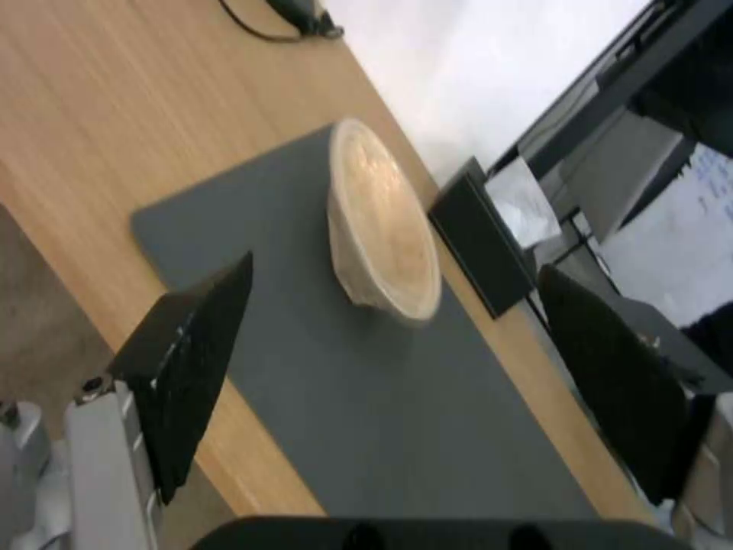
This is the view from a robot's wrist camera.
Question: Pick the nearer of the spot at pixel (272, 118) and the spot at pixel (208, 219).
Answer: spot at pixel (208, 219)

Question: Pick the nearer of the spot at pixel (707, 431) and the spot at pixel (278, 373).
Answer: spot at pixel (707, 431)

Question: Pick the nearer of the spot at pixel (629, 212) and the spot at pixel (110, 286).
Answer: spot at pixel (110, 286)

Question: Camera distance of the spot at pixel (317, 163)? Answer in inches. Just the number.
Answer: 18.9

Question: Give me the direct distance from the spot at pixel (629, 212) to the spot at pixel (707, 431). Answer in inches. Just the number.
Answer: 73.8

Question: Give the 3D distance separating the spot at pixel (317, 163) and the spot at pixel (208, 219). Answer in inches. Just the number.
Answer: 7.7

